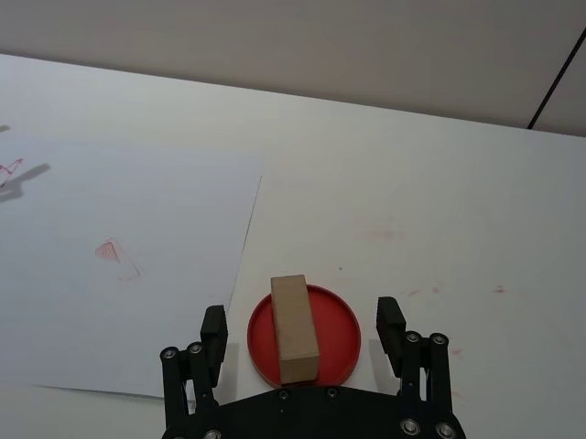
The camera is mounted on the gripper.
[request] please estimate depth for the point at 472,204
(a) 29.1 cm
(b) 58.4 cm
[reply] a
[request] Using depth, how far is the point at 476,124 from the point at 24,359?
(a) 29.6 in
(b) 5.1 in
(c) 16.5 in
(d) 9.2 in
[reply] c
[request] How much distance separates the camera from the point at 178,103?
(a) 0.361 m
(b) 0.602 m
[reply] a
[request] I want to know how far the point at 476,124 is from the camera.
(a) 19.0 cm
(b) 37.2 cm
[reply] b
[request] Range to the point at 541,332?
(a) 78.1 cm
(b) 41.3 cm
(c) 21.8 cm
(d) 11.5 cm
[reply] c
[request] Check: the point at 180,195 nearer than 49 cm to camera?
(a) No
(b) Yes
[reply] b
